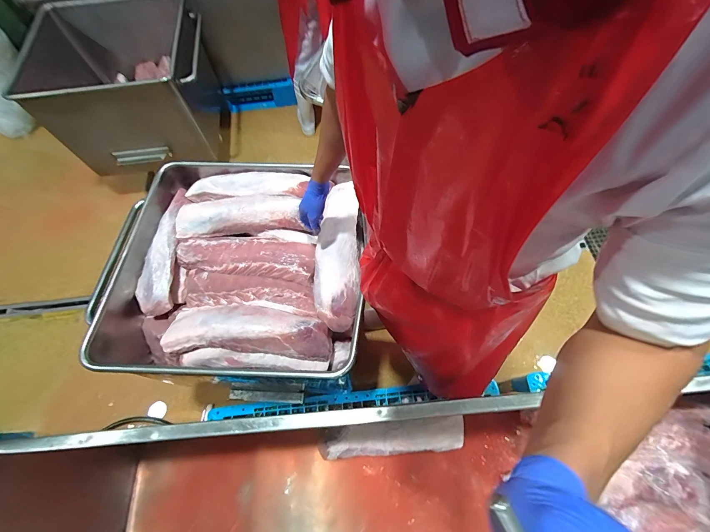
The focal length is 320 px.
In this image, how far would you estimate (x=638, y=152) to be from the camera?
0.187 metres

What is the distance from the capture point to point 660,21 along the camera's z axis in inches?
5.19

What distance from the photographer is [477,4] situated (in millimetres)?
151

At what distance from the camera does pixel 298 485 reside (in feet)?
3.442

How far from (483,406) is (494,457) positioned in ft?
1.867

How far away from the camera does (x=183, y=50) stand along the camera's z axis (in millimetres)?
1263

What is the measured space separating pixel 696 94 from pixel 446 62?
5.16 inches

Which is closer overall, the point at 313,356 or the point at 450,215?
the point at 450,215

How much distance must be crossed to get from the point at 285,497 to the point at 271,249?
811 mm

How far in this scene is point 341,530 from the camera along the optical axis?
998mm

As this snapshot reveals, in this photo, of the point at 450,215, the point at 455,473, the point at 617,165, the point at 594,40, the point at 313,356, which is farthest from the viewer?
the point at 455,473

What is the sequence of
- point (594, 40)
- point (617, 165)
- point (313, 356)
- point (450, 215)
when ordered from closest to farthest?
point (594, 40) → point (617, 165) → point (450, 215) → point (313, 356)

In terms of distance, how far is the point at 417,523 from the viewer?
99.2 cm

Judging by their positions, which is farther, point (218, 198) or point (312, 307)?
point (218, 198)

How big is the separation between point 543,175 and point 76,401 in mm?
1824

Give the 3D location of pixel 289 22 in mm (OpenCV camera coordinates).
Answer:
(-276, -1025, 1340)

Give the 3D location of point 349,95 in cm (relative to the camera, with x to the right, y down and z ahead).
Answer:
(-0.5, -16.7, 31.2)

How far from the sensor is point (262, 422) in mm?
655

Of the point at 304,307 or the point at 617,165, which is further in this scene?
the point at 304,307

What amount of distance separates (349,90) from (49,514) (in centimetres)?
123.2

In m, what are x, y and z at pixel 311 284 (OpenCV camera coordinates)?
(-0.122, 0.051, 0.900)

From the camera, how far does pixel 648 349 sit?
0.892ft

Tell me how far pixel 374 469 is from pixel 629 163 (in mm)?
1153
